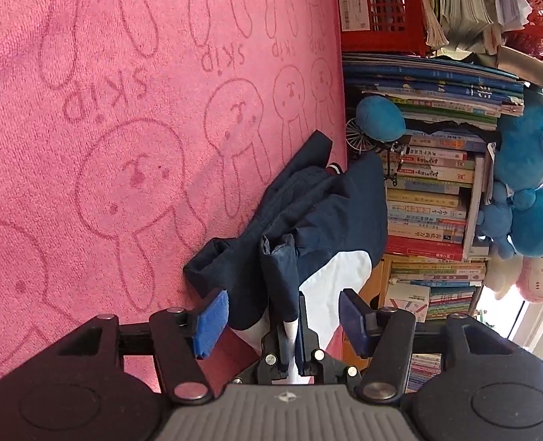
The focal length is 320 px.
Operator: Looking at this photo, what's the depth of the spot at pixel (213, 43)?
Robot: 19.3 cm
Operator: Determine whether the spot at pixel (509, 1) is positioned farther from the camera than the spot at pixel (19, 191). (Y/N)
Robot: Y
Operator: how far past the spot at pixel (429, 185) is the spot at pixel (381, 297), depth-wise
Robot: 8.7 cm
